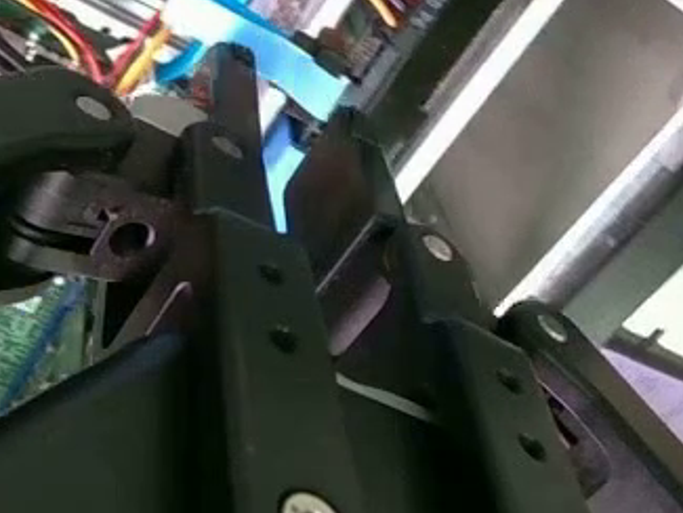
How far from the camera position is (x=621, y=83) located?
9.73 inches

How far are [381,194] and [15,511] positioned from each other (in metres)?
0.085

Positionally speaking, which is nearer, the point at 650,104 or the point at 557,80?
the point at 650,104

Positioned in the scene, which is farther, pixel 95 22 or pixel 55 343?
pixel 55 343

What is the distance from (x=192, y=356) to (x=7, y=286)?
0.040 meters

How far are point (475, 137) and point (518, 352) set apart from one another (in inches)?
8.39

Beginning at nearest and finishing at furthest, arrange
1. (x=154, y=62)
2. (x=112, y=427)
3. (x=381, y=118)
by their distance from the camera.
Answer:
(x=112, y=427) → (x=381, y=118) → (x=154, y=62)

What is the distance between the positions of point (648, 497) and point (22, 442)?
7.5cm

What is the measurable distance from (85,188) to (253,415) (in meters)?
0.047

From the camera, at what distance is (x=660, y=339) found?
492 mm

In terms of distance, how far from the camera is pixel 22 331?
1.294 feet

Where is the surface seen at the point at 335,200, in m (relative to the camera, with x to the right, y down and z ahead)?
(-0.001, -0.010, 0.143)

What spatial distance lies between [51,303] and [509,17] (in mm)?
275

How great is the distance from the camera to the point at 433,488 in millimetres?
89

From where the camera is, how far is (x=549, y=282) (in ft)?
0.722

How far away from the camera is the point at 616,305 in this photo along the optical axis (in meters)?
0.220

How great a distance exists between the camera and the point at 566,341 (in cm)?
12.7

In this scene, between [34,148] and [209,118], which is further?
[209,118]

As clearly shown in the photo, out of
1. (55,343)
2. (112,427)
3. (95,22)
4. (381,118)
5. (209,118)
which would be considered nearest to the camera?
(112,427)

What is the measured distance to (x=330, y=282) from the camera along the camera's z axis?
132mm

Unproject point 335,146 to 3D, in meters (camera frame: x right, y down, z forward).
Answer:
(-0.001, -0.020, 0.153)

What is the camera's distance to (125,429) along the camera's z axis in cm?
7.5

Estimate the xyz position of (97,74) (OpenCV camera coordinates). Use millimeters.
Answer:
(-78, -58, 256)
